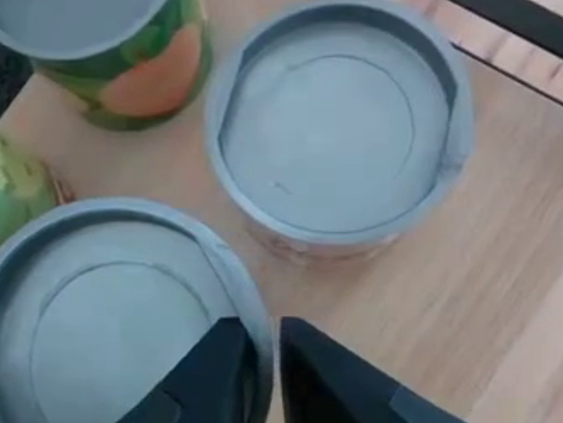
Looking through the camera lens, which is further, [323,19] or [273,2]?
[273,2]

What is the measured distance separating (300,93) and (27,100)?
116 millimetres

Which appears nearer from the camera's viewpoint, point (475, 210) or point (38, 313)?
point (38, 313)

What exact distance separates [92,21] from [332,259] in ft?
0.348

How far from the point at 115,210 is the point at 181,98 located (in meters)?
0.095

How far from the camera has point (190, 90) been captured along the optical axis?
193mm

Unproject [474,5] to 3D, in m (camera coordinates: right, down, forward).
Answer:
(0.055, -0.060, 0.172)

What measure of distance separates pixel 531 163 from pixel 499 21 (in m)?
0.050

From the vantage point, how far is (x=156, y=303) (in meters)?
0.104

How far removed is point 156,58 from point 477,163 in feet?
0.366

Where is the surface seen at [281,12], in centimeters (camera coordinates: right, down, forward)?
(-0.1, -5.0, 14.4)

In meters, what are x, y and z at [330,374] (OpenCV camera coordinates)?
(0.007, 0.023, 0.079)

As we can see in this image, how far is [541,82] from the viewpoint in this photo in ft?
1.172

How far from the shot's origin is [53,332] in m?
0.102

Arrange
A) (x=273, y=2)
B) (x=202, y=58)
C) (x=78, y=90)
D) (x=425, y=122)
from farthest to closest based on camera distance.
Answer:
(x=273, y=2), (x=202, y=58), (x=78, y=90), (x=425, y=122)

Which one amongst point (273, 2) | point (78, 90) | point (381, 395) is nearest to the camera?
point (381, 395)

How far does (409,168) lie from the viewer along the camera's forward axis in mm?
140

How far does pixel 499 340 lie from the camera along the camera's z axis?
0.184 m

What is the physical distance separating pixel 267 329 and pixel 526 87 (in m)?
0.147

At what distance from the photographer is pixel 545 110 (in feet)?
0.652

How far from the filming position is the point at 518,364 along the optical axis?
32.4 centimetres

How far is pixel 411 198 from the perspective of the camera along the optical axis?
0.138m

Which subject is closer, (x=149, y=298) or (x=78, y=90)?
(x=149, y=298)
